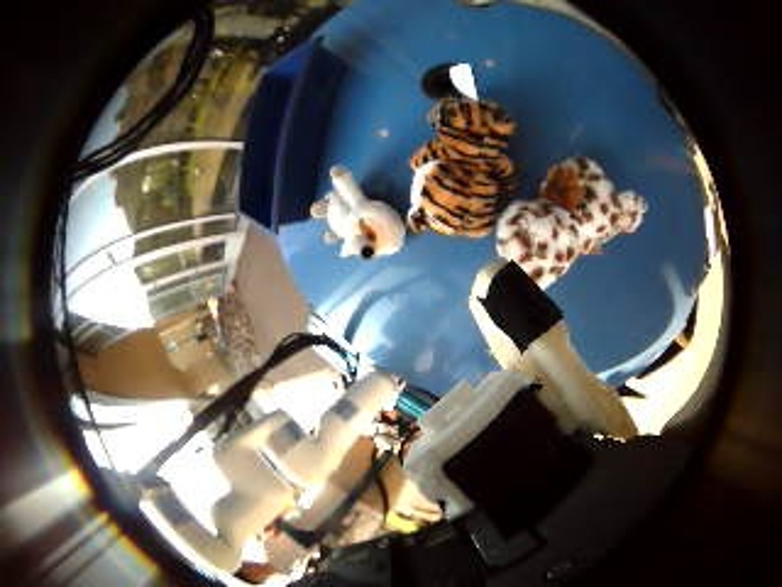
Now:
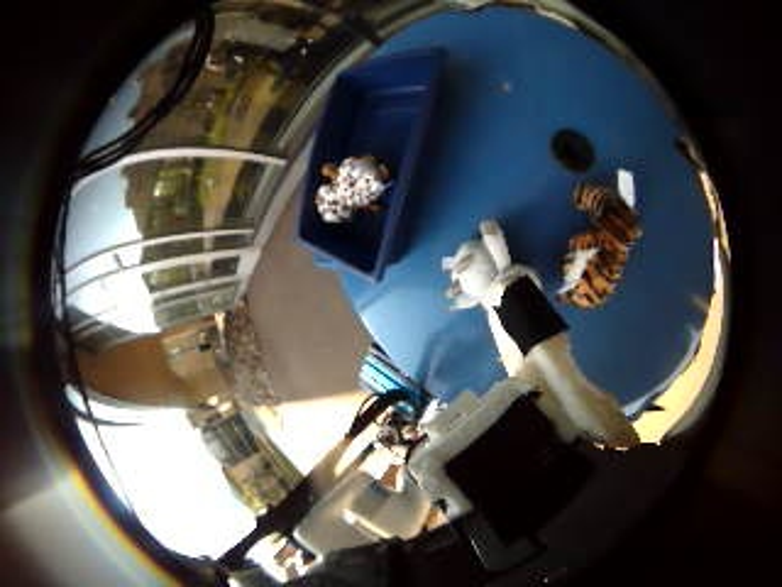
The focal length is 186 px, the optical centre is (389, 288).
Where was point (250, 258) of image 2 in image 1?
[235, 242]
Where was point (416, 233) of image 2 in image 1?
[318, 193]
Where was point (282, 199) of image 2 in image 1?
hidden
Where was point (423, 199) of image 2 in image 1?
[321, 162]
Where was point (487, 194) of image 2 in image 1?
[363, 146]
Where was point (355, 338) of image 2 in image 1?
hidden
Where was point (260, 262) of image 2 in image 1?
[245, 246]
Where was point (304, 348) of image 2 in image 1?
[289, 327]
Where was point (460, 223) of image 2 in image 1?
hidden
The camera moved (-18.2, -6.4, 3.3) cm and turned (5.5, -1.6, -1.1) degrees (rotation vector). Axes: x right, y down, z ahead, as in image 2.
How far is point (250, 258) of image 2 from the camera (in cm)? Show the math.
In image 1: (235, 242)
Lens distortion: too large to triangulate
Estimated depth ≈ 249.0 cm
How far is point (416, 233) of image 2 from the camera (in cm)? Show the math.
In image 1: (318, 193)
Lens distortion: too large to triangulate
Estimated depth ≈ 32.9 cm
